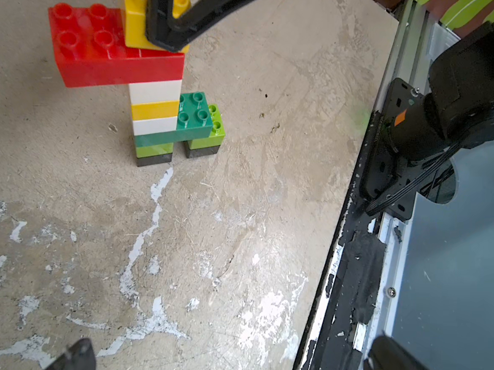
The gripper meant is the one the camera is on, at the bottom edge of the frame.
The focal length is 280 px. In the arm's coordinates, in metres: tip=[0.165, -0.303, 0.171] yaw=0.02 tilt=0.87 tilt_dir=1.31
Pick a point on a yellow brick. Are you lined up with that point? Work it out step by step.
Yellow brick: at (160, 109)
Spot straight below the gripper: (179, 325)
Gap right in the image ≈ -0.032 m
Gap up in the image ≈ 0.130 m
Image right, in the arm's axes = (cos(yaw), sin(yaw)) = (cos(0.02), sin(0.02)) = (1.000, 0.020)
Image up, in the arm's axes = (-sin(yaw), cos(yaw)) = (-0.020, 1.000)
Move = gap right × image right + gap up × image up = -0.032 × (1.000, 0.020) + 0.130 × (-0.020, 1.000) = (-0.035, 0.129) m
New position = tip + move = (0.165, -0.303) + (-0.035, 0.129) = (0.130, -0.174) m
Distance to move = √((-0.035)² + 0.129²) = 0.134 m
Lined up (within 0.02 m)? 0.134 ≥ 0.02, so no
